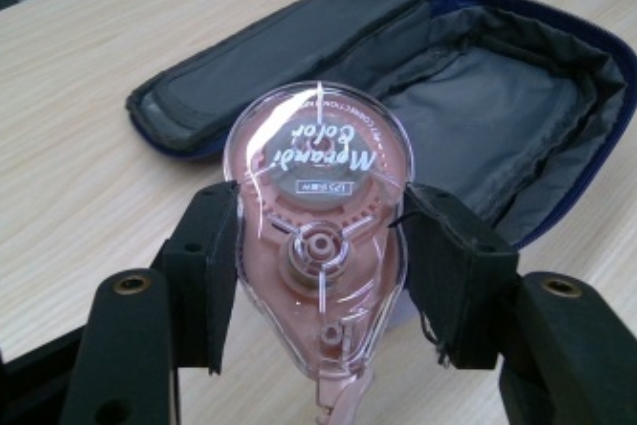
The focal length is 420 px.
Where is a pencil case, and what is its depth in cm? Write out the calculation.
Position in the image: (505, 79)
Endpoints: (223, 40), (616, 141)
Size in pixels = sqrt((616 - 223)**2 + (141 - 40)**2) = 406 px
Actual size ~ 24.2 cm
Depth = focal length * actual size / size in pixels = 420 * 24.2 / 406 = 25.0 cm
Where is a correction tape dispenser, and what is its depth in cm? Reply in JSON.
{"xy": [318, 163], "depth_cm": 10.2}
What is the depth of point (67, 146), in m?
0.265
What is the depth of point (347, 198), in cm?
9.7
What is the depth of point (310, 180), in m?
0.099
